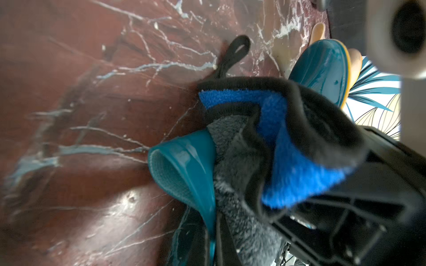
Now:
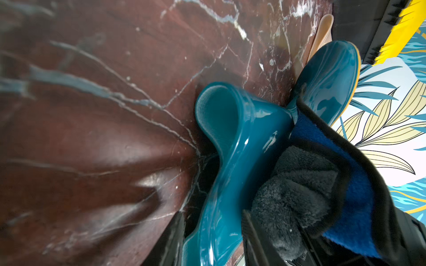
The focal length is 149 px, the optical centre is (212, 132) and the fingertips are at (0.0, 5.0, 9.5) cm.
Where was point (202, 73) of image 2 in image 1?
[187, 114]
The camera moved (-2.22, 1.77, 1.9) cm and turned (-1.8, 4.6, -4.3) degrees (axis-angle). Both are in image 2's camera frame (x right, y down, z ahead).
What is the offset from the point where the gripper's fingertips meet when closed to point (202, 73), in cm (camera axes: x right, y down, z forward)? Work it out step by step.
Same point in image 1: (187, 114)
Lens distortion: small, but non-square pixels can throw off triangulation
Depth ≈ 10.0 cm
Right of the camera ≈ -0.6 cm
Down from the camera ≈ -3.7 cm
From the fingertips = (right, down, depth) - fingertips = (-0.6, -3.7, 10.0) - (0.0, 5.0, 9.5) = (-0.6, -8.7, 0.5) cm
Would closing now pinch that exact spot? no
